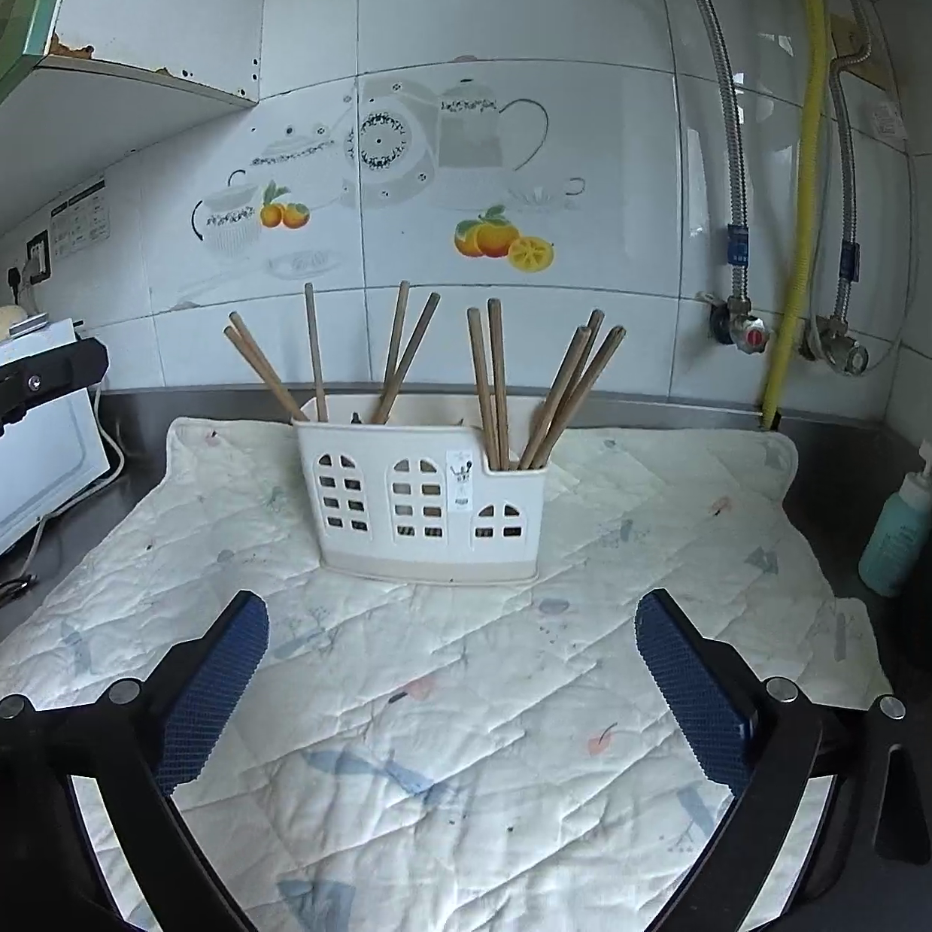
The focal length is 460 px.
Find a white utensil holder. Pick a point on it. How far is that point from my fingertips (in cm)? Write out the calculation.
Where the fingertips would meet: at (452, 593), depth ≈ 12.9 cm
White utensil holder: at (410, 502), depth ≈ 34.8 cm
Ahead = object depth - fingertip depth = 34.8 - 12.9 = 21.9 cm
Right of the fingertips ≈ -3.0 cm
Down from the fingertips ≈ -0.9 cm
Straight-line distance = sqrt(ahead^2 + right^2 + down^2) = sqrt(21.9^2 + (-3.0)^2 + (-0.9)^2) = 22.1 cm
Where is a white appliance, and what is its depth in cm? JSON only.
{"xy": [59, 441], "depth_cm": 46.8}
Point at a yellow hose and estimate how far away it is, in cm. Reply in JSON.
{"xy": [773, 373], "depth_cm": 40.3}
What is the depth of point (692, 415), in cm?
43.4
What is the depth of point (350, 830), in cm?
19.0
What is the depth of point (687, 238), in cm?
37.6
